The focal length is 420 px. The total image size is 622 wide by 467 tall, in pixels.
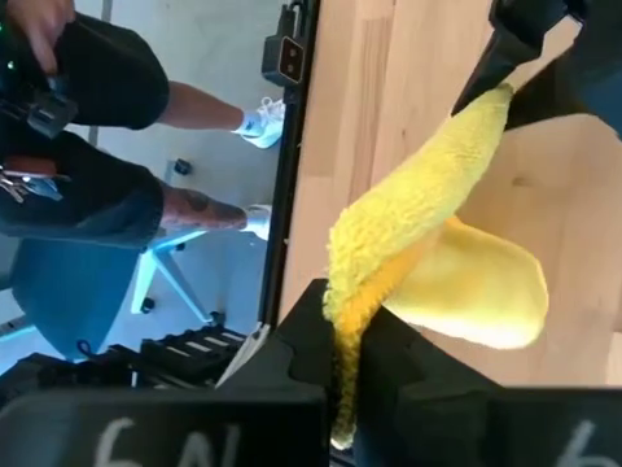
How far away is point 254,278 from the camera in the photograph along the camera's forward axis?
155.0 cm

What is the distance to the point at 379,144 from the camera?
0.463 metres

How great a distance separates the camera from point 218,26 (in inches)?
66.64

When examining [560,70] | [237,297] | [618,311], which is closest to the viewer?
[560,70]

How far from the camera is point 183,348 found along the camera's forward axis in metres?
0.648

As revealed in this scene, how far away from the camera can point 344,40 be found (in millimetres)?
485

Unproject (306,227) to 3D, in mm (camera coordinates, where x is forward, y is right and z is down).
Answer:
(506, -6, -7)

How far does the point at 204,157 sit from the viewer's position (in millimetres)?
1702

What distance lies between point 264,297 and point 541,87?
381mm

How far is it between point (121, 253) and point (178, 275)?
0.439 metres

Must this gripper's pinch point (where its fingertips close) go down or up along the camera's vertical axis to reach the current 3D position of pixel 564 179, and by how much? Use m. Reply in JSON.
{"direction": "up", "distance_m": 0.067}

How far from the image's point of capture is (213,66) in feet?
5.576

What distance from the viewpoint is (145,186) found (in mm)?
970

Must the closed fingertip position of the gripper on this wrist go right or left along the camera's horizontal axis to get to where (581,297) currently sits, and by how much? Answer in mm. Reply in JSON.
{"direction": "right", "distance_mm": 231}

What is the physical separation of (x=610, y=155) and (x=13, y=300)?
1.743 metres

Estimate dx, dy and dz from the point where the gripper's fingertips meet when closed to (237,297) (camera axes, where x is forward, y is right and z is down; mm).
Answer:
(1473, -286, 224)

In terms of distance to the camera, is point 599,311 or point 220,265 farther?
point 220,265

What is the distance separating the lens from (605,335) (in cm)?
36.5

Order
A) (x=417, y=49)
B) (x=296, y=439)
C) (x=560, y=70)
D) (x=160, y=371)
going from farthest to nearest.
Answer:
(x=160, y=371) > (x=417, y=49) > (x=560, y=70) > (x=296, y=439)

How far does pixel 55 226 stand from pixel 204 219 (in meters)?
0.424

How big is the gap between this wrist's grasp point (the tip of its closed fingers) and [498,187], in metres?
0.350

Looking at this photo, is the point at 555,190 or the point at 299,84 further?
the point at 299,84

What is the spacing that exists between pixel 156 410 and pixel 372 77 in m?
0.481

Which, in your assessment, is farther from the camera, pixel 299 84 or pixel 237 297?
pixel 237 297

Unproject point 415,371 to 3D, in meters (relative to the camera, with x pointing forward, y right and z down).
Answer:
(0.062, 0.015, 0.020)

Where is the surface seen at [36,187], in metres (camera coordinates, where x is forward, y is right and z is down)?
(0.742, -0.502, -0.084)

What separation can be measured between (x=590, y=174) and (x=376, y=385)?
0.389 metres
